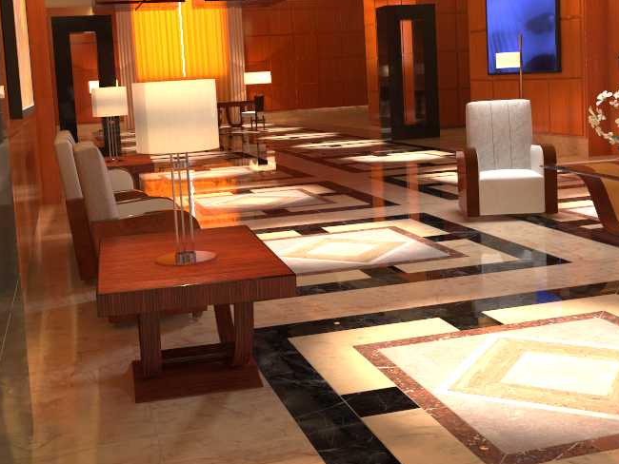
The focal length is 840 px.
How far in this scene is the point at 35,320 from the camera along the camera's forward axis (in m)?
4.68

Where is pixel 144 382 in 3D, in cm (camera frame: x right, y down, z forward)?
(-68, 62, 353)

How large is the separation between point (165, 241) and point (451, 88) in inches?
583

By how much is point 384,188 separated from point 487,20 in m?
5.31

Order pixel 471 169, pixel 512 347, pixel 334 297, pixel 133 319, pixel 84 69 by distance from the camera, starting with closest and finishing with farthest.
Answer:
pixel 512 347
pixel 133 319
pixel 334 297
pixel 471 169
pixel 84 69

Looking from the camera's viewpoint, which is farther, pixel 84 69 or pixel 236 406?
pixel 84 69

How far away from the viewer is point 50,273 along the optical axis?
5865 millimetres

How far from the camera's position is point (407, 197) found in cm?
853

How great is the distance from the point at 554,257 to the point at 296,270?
1.69 metres

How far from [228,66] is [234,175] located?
15.4 m

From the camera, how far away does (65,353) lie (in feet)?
13.4

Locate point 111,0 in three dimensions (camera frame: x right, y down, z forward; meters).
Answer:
(-4.55, -5.33, 18.97)

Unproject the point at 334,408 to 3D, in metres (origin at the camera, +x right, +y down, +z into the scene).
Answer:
(0.09, 0.67, 3.27)

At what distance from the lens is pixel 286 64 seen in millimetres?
26565

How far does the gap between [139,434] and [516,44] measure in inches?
420

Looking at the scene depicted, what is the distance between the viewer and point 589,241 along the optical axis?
19.6 feet

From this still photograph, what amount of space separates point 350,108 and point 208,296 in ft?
81.5

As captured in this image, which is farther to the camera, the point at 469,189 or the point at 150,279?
the point at 469,189

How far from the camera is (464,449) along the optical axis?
2878mm

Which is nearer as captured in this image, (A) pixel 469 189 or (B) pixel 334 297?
(B) pixel 334 297

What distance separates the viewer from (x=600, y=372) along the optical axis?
351 cm

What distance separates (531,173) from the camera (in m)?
6.97

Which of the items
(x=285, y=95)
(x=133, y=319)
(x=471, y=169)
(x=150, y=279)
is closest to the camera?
(x=150, y=279)
